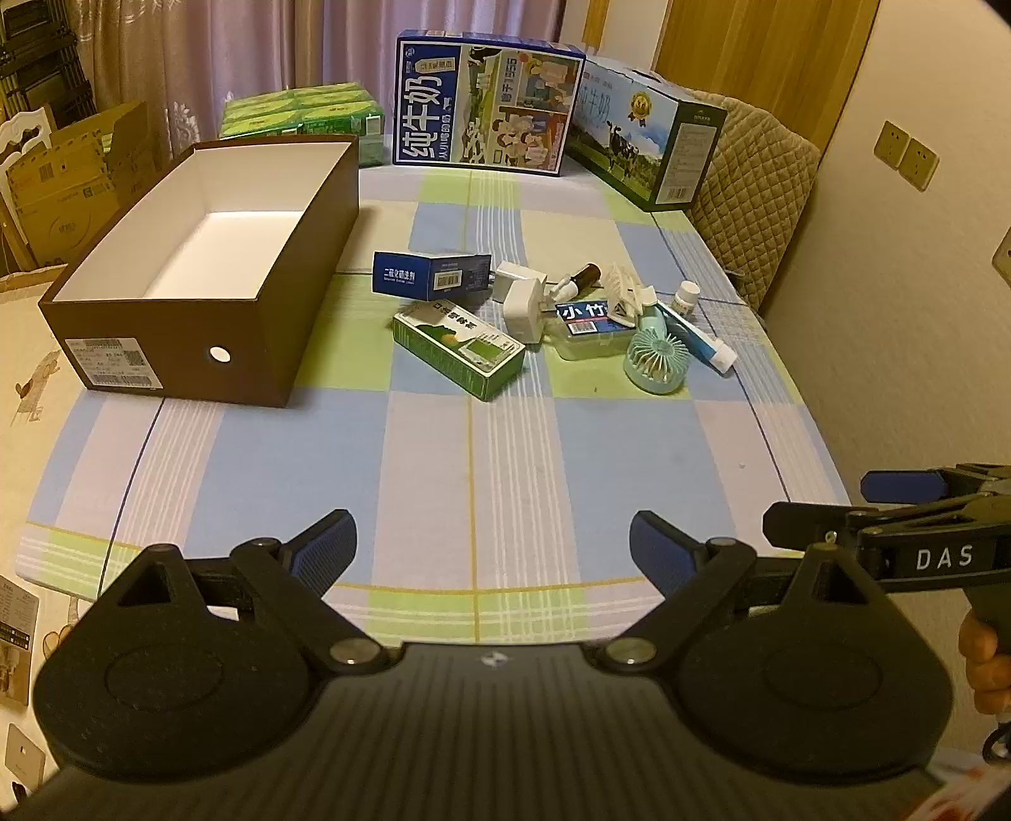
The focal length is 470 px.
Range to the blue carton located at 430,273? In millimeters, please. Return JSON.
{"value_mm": 389}
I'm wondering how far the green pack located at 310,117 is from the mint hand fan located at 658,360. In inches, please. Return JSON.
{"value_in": 24.1}
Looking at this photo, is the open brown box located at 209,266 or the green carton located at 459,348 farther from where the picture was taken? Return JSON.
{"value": "open brown box"}
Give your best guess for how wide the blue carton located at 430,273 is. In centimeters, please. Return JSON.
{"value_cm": 3.9}
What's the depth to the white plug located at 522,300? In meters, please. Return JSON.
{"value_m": 0.431}
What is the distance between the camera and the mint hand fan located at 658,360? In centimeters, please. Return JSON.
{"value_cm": 42.8}
